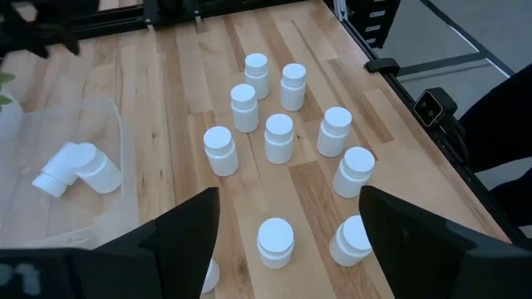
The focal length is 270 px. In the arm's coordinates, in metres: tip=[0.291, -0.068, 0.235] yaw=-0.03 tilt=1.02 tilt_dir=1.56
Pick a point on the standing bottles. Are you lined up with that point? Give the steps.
Standing bottles: pixel (278, 137)
Where the gripper would land, going straight down: below the image
Gap right in the image ~ -0.001 m
Gap up in the image ~ 0.179 m
Image right, in the arm's axes = (cos(yaw), sin(yaw)) = (cos(-0.03), sin(-0.03)) = (1.000, -0.030)
Image up, in the arm's axes = (-sin(yaw), cos(yaw)) = (0.030, 1.000)
Move = gap right * image right + gap up * image up = -0.001 * (1.000, -0.030) + 0.179 * (0.030, 1.000) = (0.004, 0.179) m
New position = tip + move = (0.291, -0.068) + (0.004, 0.179) = (0.295, 0.111) m
Length of the move = sqrt(0.004**2 + 0.179**2) = 0.179 m
Lined up (within 0.02 m)? 0.179 >= 0.02, so no
